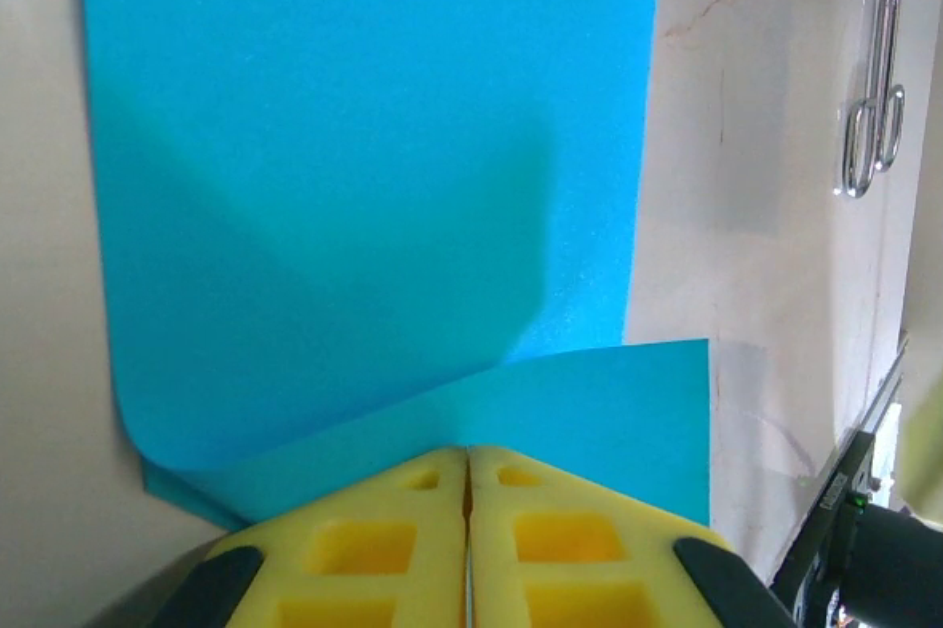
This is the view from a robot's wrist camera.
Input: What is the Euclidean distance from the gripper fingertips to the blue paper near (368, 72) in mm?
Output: 59 millimeters
